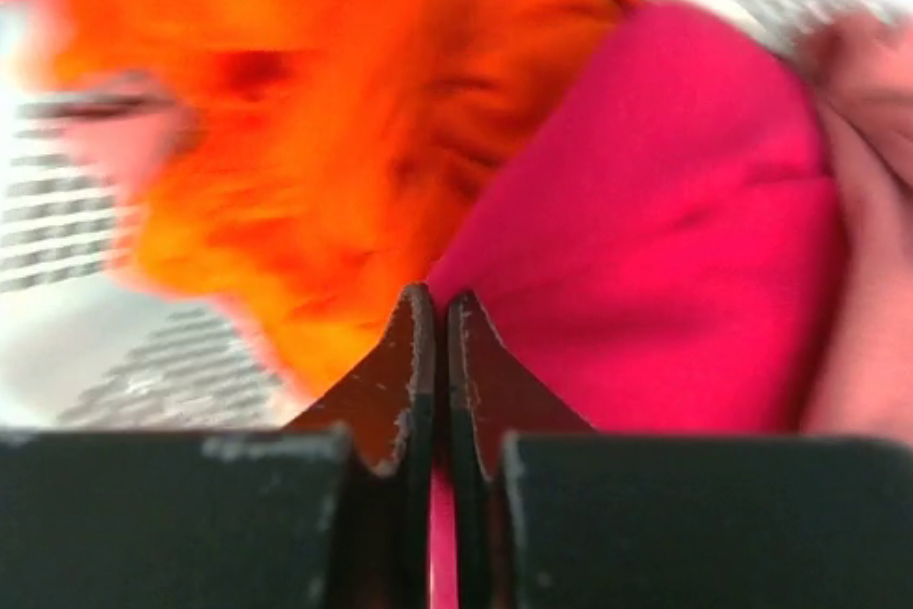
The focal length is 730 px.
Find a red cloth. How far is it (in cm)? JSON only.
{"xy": [653, 254], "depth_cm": 16.6}
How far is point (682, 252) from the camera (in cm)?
16.8
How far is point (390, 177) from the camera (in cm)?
24.0
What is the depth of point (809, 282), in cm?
17.5
